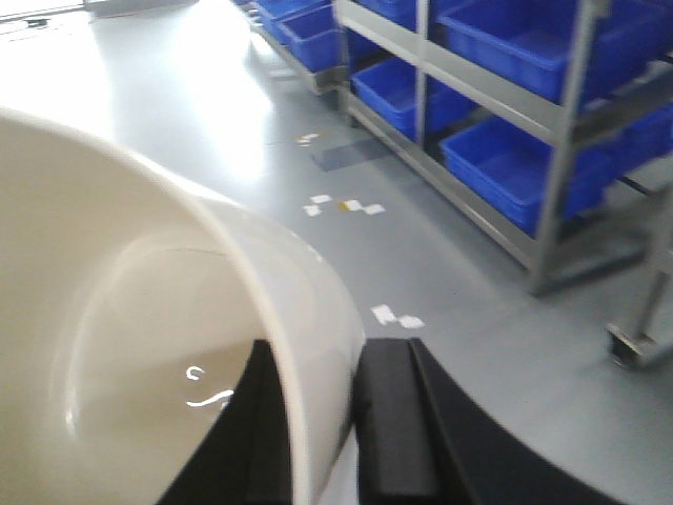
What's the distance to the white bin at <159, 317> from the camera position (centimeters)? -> Roughly 17.0 centimeters from the viewpoint.
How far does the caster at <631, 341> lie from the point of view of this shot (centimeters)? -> I'd estimate 120.7 centimeters.
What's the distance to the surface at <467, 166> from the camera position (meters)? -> The camera is 1.556 meters from the surface at <467, 166>.
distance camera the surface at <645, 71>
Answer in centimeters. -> 122.3 centimeters from the camera.
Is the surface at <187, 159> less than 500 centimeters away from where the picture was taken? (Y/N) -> Y.
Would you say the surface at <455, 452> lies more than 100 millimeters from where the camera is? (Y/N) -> N.
